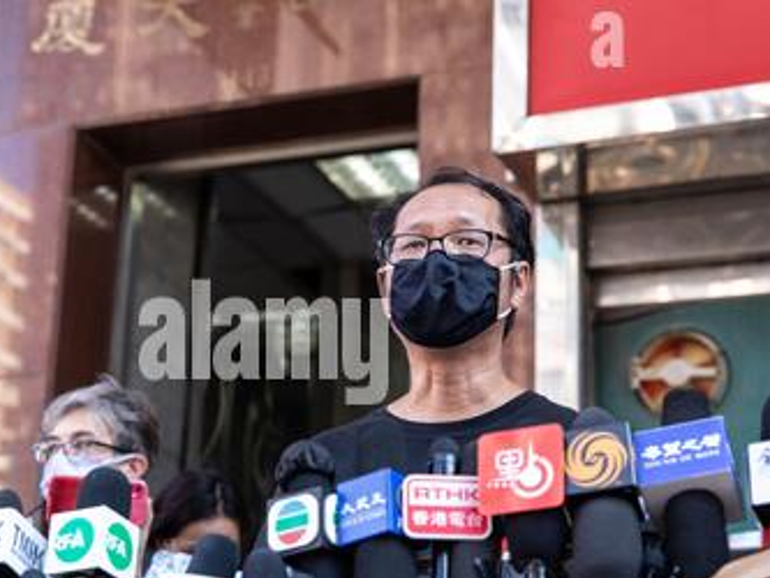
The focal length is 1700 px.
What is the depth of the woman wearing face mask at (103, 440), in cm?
357.2
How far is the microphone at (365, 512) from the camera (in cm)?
225.2
